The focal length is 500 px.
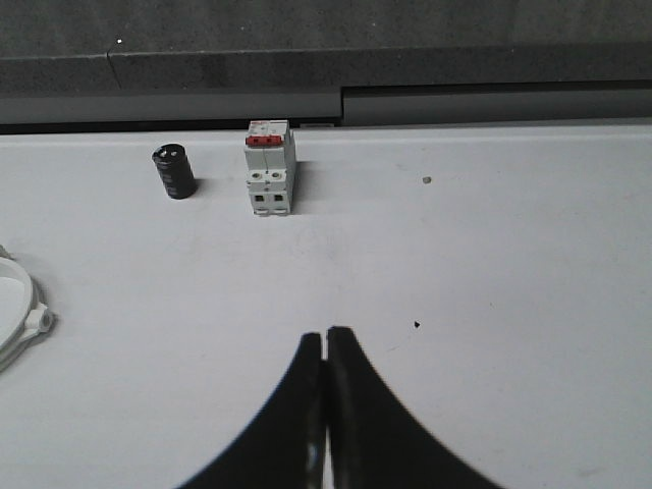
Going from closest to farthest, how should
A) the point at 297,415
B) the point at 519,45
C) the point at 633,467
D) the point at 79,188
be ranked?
the point at 297,415, the point at 633,467, the point at 519,45, the point at 79,188

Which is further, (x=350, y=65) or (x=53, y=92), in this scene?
(x=53, y=92)

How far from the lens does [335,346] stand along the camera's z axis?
10.3cm

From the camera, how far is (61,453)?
328mm

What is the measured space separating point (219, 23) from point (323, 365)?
1.678 feet

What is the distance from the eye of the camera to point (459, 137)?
534 mm

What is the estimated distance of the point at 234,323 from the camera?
0.39 metres

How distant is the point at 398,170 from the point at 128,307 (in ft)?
0.92

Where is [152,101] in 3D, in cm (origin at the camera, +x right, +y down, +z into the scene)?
(-18.7, -14.4, 55.5)

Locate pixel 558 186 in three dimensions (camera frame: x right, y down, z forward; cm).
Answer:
(22.2, -4.3, 47.5)

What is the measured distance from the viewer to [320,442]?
74 mm

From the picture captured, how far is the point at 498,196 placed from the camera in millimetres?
470

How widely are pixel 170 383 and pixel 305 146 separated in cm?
28.4

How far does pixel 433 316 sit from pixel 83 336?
10.63 inches

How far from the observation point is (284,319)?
1.280 feet

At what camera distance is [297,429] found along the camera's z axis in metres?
0.07

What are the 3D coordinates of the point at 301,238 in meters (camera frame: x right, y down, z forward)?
(-0.019, 0.006, 0.447)

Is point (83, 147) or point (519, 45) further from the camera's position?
point (83, 147)

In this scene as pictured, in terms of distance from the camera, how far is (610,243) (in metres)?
0.42

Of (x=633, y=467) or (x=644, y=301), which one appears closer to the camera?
(x=633, y=467)

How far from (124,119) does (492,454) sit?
0.50m

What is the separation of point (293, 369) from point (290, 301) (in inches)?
12.23

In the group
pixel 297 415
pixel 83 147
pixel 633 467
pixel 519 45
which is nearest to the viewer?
pixel 297 415
